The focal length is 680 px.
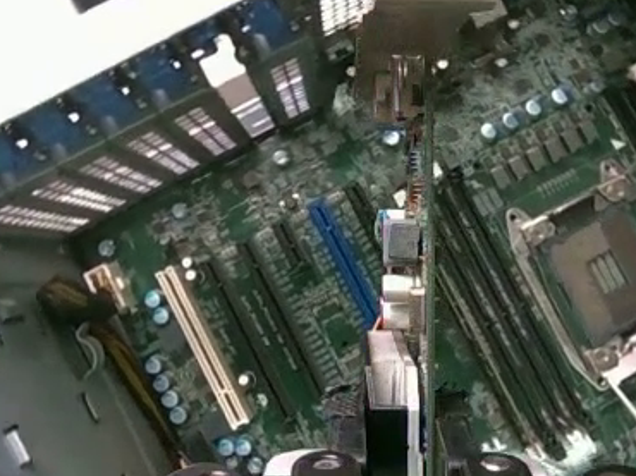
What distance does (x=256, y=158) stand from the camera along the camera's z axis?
352 mm

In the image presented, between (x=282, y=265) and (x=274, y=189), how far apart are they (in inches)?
1.54

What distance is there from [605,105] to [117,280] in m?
0.262

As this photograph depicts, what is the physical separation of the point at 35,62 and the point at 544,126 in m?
0.244

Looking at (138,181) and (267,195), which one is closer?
(138,181)

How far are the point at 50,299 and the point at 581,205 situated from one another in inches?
10.01

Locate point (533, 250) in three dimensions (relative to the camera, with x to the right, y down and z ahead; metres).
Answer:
(0.110, 0.006, 0.340)

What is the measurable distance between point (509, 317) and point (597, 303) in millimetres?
45

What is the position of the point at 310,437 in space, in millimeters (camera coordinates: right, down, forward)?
(-3, 99, 341)

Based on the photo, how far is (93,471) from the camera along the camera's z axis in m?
0.271

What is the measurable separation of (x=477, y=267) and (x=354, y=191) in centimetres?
7.2

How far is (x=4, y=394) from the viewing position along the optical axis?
24.0 centimetres

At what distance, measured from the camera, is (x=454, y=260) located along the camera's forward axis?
0.338 metres

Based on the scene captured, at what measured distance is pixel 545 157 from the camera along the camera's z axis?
1.118ft

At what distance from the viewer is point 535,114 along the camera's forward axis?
13.26 inches

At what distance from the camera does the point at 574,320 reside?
337mm

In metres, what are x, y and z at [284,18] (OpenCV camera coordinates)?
(-0.012, -0.078, 0.239)

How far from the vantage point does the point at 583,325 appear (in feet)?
1.098

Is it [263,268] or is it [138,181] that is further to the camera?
[263,268]

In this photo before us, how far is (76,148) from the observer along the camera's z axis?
0.246m
